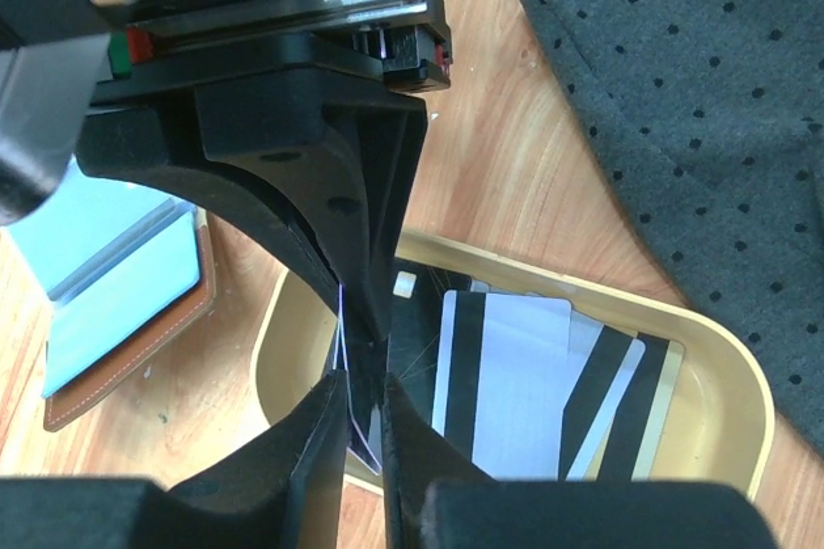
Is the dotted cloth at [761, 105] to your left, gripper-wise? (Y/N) N
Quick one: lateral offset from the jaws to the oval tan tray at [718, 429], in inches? right: 5.5 inches
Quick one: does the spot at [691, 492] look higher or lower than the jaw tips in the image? lower
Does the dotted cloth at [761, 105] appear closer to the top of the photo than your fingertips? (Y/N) Y
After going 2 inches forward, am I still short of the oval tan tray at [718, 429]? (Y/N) N
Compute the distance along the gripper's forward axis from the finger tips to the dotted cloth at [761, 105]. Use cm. ~13.0 centimetres
